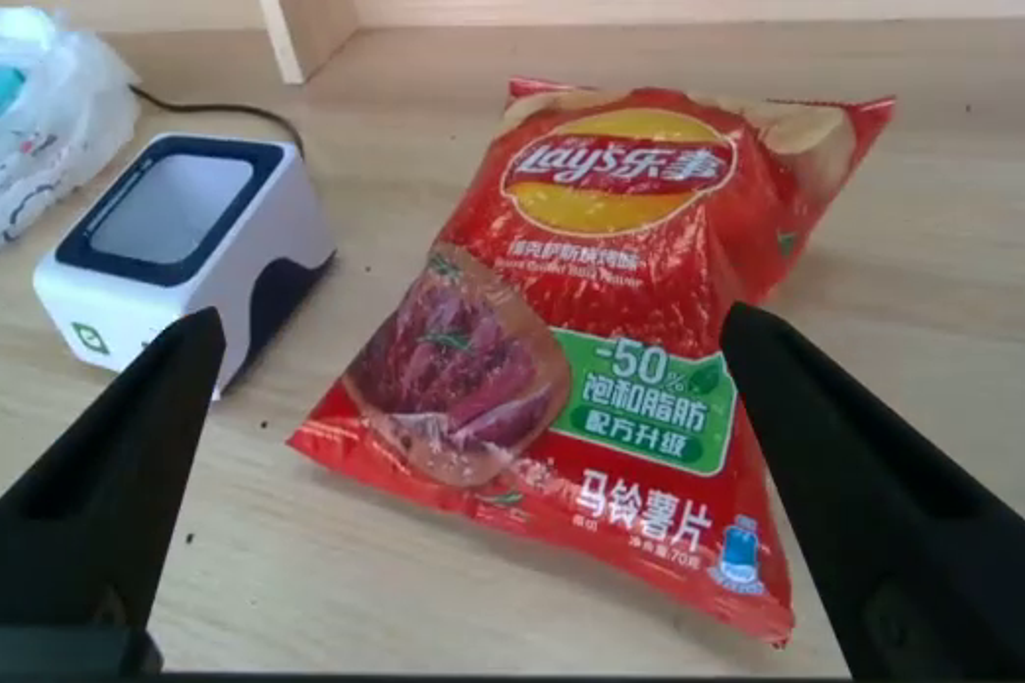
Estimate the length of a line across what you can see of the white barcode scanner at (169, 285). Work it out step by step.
True span: about 14.1 cm
Edge pixels: (97, 363), (296, 149)
Apparent span = sqrt((296 - 97)^2 + (363 - 149)^2) = 292 px
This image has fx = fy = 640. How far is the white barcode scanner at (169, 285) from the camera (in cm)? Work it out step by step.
Distance = focal length * true span / apparent span = 640 * 14.1 / 292 = 30.9 cm
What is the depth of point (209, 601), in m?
0.234
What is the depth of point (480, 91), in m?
0.443
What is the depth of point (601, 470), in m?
0.196
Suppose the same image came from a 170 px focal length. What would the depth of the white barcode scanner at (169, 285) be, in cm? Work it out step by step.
Distance = focal length * true span / apparent span = 170 * 14.1 / 292 = 8.2 cm
